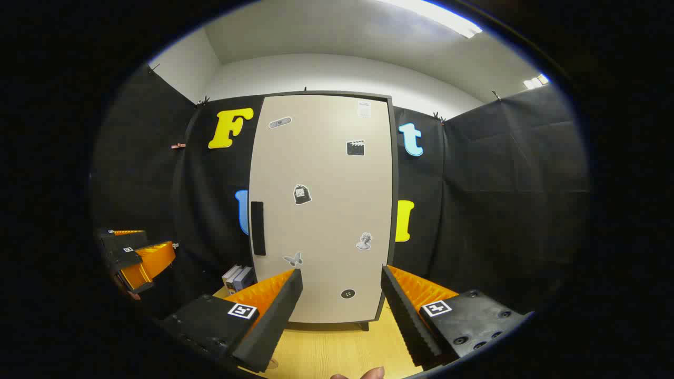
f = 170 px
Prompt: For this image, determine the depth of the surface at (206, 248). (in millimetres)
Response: Approximately 713mm.

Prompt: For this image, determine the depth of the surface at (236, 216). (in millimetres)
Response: Approximately 791mm.

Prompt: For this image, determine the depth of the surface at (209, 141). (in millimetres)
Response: Approximately 727mm.

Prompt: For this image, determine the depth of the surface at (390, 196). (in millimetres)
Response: Approximately 375mm.

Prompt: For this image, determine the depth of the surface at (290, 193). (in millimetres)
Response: Approximately 356mm.

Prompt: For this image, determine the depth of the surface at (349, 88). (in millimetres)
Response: Approximately 1029mm.

